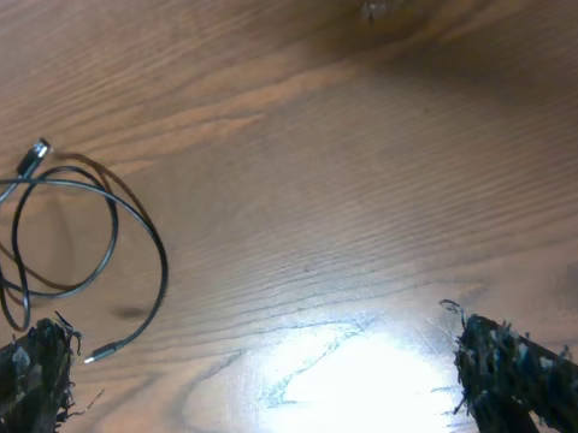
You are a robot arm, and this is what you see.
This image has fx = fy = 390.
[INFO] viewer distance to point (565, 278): 11.4 in.
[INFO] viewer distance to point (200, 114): 13.0 in.
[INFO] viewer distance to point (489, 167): 11.6 in.
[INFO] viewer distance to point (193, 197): 13.1 in.
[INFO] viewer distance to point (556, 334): 11.4 in.
